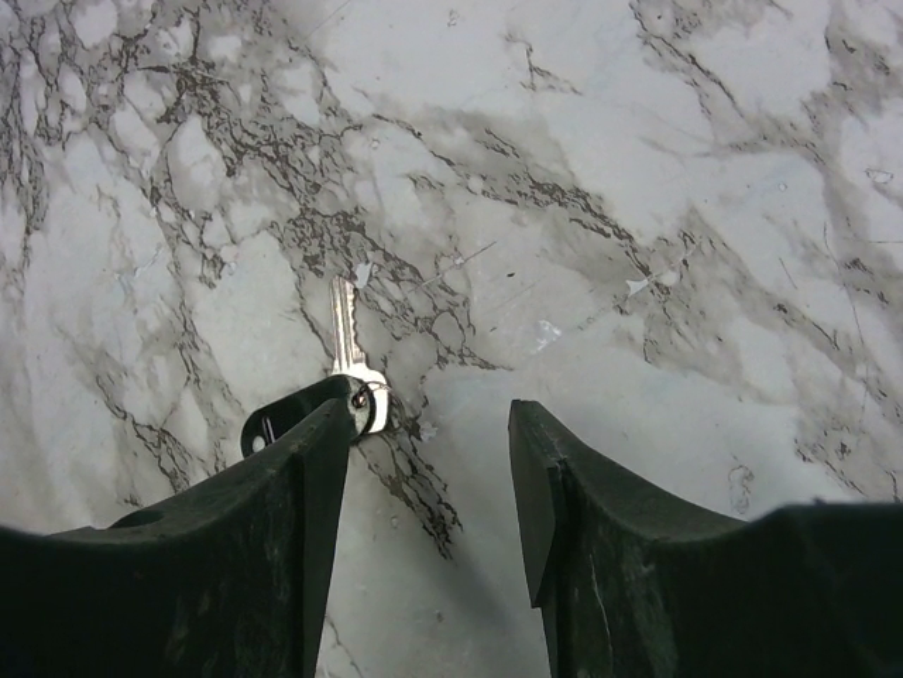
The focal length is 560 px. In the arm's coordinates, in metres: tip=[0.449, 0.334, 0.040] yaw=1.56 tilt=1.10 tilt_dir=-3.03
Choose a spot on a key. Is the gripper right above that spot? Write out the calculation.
Key: at (349, 363)
Spot straight below the gripper: (446, 415)
Gap right in the image ≈ -0.032 m
Gap up in the image ≈ 0.018 m
Image right, in the arm's axes = (cos(yaw), sin(yaw)) = (cos(1.56), sin(1.56)) = (0.011, 1.000)
Image up, in the arm's axes = (-sin(yaw), cos(yaw)) = (-1.000, 0.011)
Move = gap right * image right + gap up * image up = -0.032 * (0.011, 1.000) + 0.018 * (-1.000, 0.011) = (-0.018, -0.032) m
Target = tip + move = (0.449, 0.334) + (-0.018, -0.032) = (0.431, 0.302) m
Distance to move = sqrt((-0.018)^2 + (-0.032)^2) = 0.037 m
Lined up (within 0.02 m)? 0.037 >= 0.02, so no
